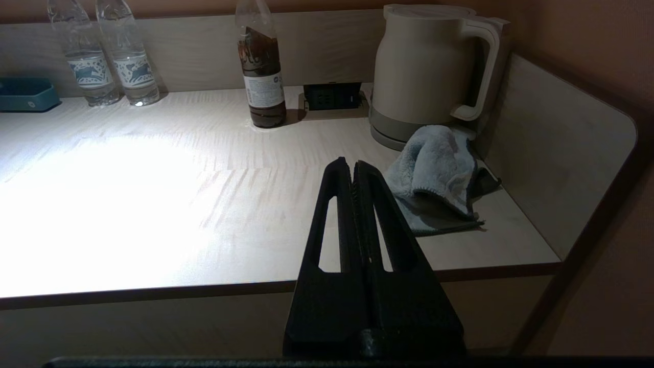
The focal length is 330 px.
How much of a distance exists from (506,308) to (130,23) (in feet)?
2.521

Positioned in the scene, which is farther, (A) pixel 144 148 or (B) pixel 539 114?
(A) pixel 144 148

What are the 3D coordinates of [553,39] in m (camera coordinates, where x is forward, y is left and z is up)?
(0.357, -0.246, 0.159)

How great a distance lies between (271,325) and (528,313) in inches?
11.67

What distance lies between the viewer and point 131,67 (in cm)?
64.5

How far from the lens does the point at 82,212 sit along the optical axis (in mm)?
422

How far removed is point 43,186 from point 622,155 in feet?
2.225

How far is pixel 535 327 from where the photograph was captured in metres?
0.395

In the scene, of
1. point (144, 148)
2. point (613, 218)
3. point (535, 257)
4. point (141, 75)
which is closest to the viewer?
point (613, 218)

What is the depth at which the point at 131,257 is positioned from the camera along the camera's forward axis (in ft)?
1.180

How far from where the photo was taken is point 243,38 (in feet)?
1.665

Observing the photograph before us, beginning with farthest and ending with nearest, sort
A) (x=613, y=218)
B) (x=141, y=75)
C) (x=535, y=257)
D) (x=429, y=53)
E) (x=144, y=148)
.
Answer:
(x=141, y=75) → (x=144, y=148) → (x=429, y=53) → (x=535, y=257) → (x=613, y=218)

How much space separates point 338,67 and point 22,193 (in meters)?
0.588

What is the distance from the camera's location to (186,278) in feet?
1.101

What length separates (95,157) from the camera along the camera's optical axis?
528mm

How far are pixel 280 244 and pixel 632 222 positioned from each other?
1.082ft

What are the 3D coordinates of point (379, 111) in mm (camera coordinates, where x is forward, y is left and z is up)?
(517, -81, 114)

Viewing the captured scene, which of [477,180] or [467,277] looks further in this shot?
[477,180]

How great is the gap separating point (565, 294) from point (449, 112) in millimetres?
265

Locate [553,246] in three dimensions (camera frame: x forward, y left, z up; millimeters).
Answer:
(355, -245, -67)

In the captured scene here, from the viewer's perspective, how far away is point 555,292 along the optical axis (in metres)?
0.359

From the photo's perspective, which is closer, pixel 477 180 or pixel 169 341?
pixel 169 341

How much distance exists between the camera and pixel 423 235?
1.236 ft
